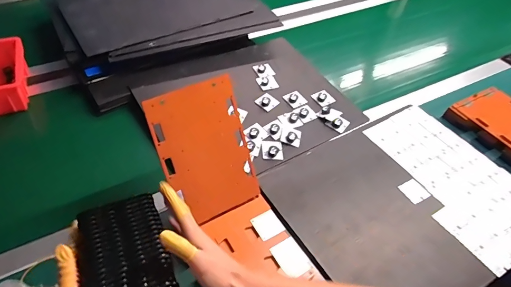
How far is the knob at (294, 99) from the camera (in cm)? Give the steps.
Edge pixels: (282, 97), (307, 102)
Actual size ≈ 6.5 cm
Apparent size = sqrt((307 - 282)^2 + (102 - 97)^2) = 25 px
Focal length ≈ 350 px
Depth = focal length * actual size / apparent size = 350 * 6.5 / 25 = 91.0 cm
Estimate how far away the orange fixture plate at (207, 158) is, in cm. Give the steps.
Edge pixels: (182, 86), (223, 213)
Actual size ≈ 23.4 cm
Apparent size = sqrt((223 - 182)^2 + (213 - 86)^2) = 133 px
Depth = focal length * actual size / apparent size = 350 * 23.4 / 133 = 61.6 cm
